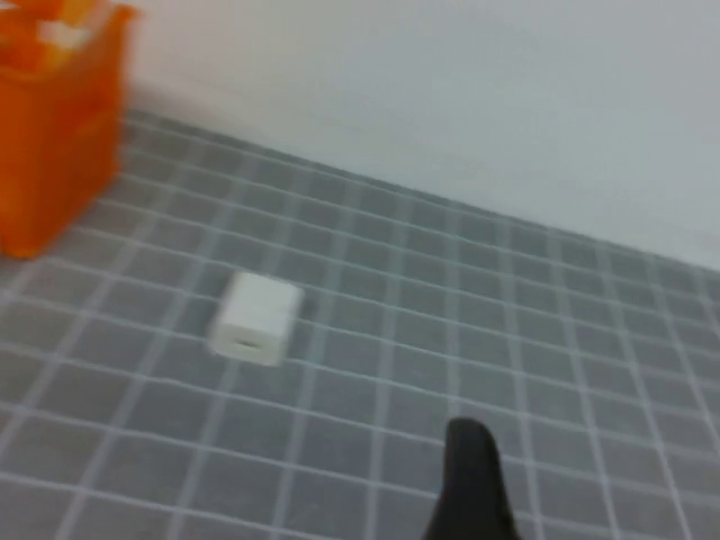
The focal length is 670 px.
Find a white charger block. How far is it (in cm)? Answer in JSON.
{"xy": [251, 331], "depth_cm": 41.2}
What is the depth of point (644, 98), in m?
0.553
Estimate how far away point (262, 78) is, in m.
0.586
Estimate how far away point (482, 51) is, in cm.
54.7
